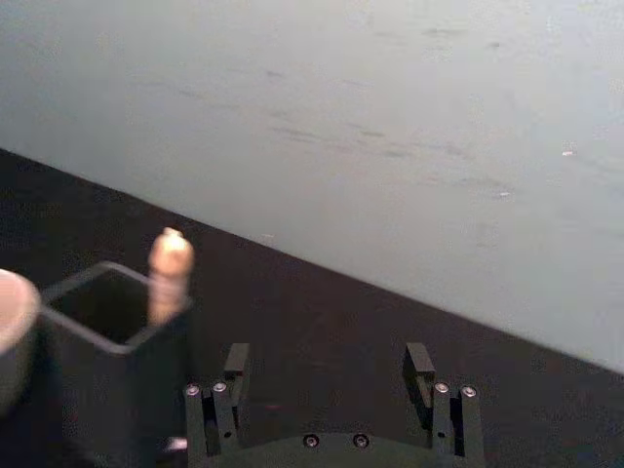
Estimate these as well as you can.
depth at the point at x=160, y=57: 49.2 cm
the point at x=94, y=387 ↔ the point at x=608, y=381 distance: 46.2 cm
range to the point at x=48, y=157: 66.3 cm
